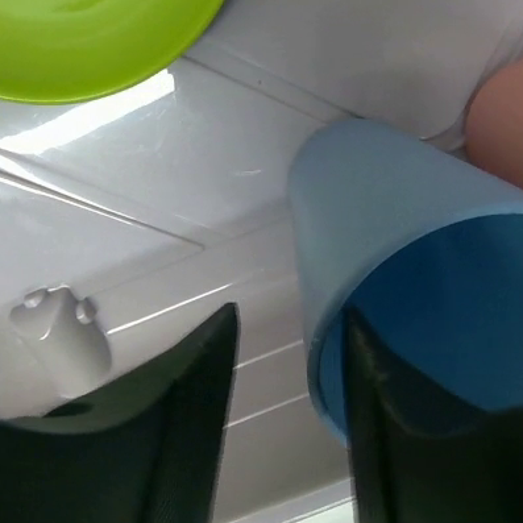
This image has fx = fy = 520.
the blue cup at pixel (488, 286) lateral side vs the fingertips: Right.
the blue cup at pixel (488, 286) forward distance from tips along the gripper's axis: 3 cm.
